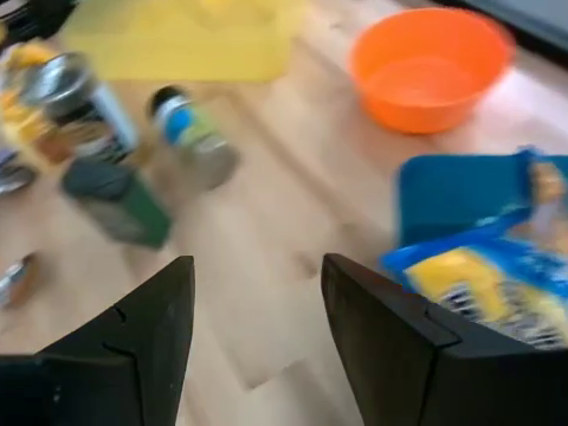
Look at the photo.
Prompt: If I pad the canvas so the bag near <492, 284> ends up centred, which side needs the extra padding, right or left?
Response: Right.

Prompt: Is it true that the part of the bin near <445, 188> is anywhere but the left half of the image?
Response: Yes.

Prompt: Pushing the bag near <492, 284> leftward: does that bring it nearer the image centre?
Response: Yes.

